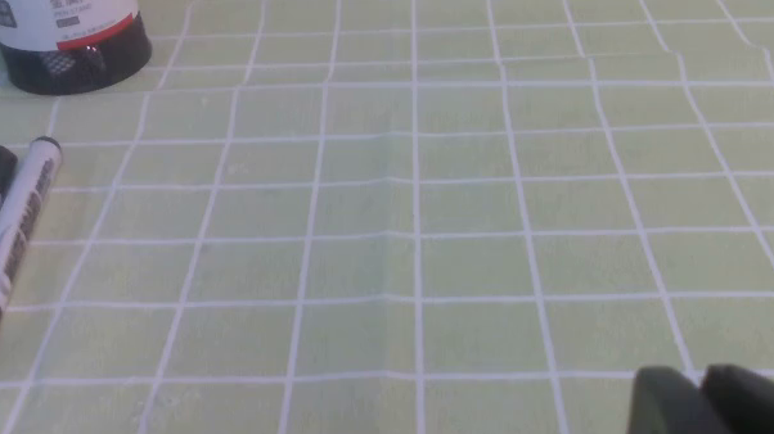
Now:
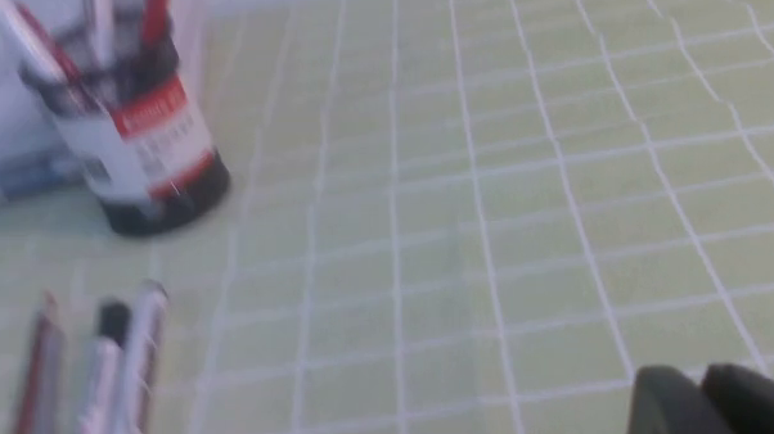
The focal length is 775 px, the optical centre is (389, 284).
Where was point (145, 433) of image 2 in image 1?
[13, 280]
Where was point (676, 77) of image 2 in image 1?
[630, 25]
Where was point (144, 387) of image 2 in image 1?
[20, 236]
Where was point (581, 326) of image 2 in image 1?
[498, 240]
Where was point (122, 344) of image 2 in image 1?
[3, 191]
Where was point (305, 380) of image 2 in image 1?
[201, 255]
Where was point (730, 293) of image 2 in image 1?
[650, 228]
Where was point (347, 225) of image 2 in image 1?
[272, 112]
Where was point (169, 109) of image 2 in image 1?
out of view
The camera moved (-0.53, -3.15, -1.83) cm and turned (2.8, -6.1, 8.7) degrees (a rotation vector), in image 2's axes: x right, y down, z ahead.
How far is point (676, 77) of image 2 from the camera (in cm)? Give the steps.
In image 1: (630, 25)
Lens distortion: small
Corrected for the turn = (630, 25) rotated by (-2.8, 6.1, -8.7) degrees = (678, 17)
Parallax in y = 17 - 77 = -60 px
Pixels from centre = 17 - 284 = -267 px
Depth = (focal length × move down - pixels from centre × move ahead) / parallax = (775 × (-3.15) - (-267) × (-1.83)) / (-60) = (-2441.25 - 488.61) / (-60) = -2929.86 / (-60) = 48.8 cm
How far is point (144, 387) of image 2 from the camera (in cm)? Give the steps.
In image 1: (20, 236)
Lens distortion: small
Corrected for the turn = (20, 236) rotated by (-2.8, 6.1, -8.7) degrees = (116, 323)
Parallax in y = 323 - 387 = -64 px
Pixels from centre = 323 - 284 = 39 px
Depth = (focal length × move down - pixels from centre × move ahead) / parallax = (775 × (-3.15) - 39 × (-1.83)) / (-64) = (-2441.25 - (-71.37)) / (-64) = -2369.88 / (-64) = 37.0 cm
